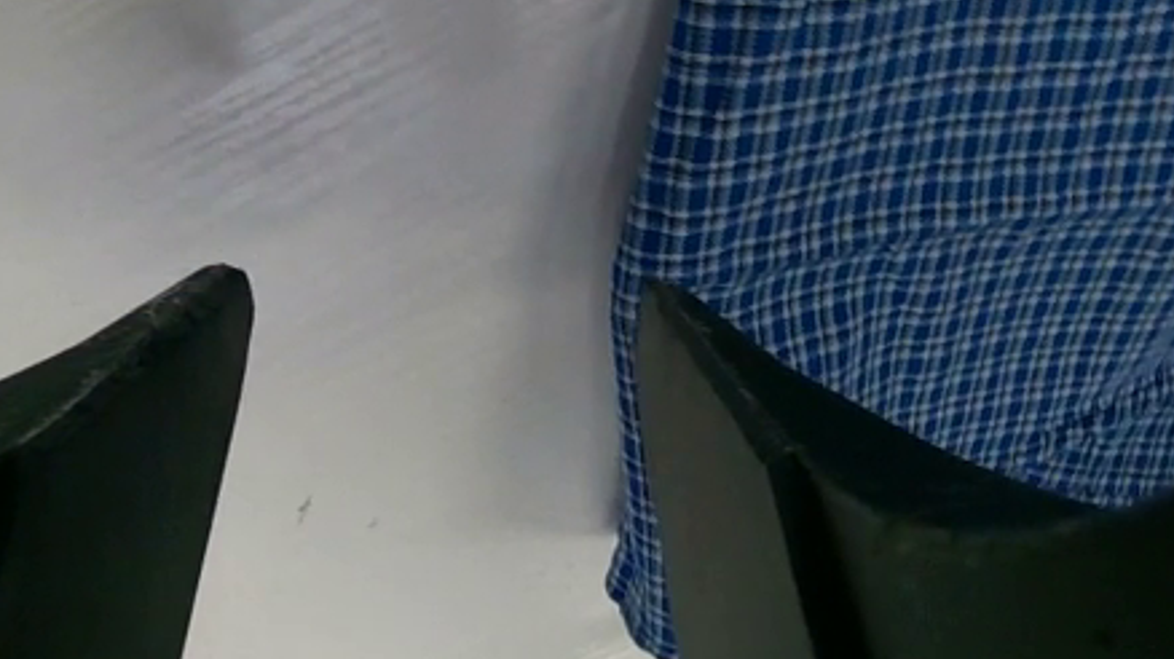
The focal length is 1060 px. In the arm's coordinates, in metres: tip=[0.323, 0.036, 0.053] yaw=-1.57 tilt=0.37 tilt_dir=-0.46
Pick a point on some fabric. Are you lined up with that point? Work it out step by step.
Fabric: pixel (995, 145)
Spot straight below the gripper: (405, 157)
Gap right in the picture ≈ 0.116 m
Gap up in the picture ≈ -0.008 m
Picture right, in the arm's axes = (cos(yaw), sin(yaw)) = (cos(-1.57), sin(-1.57)) = (0.001, -1.000)
Picture up, in the arm's axes = (-sin(yaw), cos(yaw)) = (1.000, 0.001)
Move = gap right × picture right + gap up × picture up = 0.116 × (0.001, -1.000) + (-0.008) × (1.000, 0.001) = (-0.008, -0.116) m
New position = tip + move = (0.323, 0.036) + (-0.008, -0.116) = (0.315, -0.080) m
Length of the move = √((-0.008)² + (-0.116)²) = 0.116 m
Lined up (within 0.02 m)? 0.116 ≥ 0.02, so no
